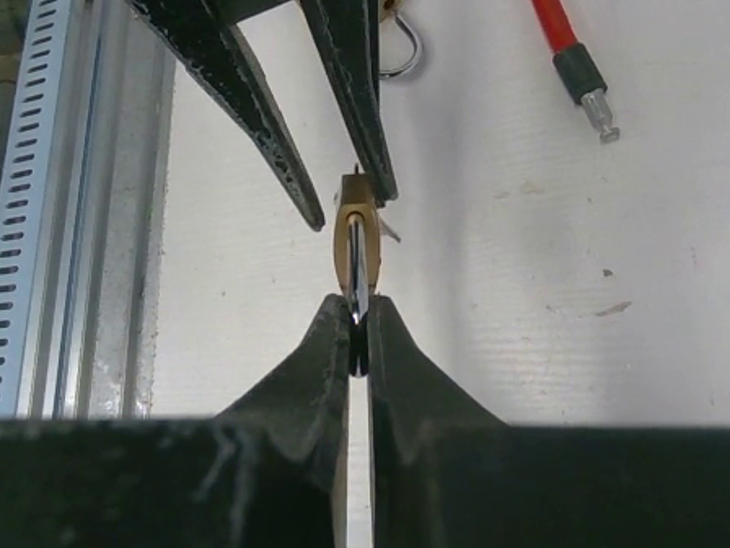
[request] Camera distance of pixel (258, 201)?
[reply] 34.4 cm
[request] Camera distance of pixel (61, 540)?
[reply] 3.2 cm
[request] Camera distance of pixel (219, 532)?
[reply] 3.2 cm
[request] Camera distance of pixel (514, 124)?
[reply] 31.0 cm
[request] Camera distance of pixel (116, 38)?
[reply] 41.0 cm
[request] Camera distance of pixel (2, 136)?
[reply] 43.5 cm
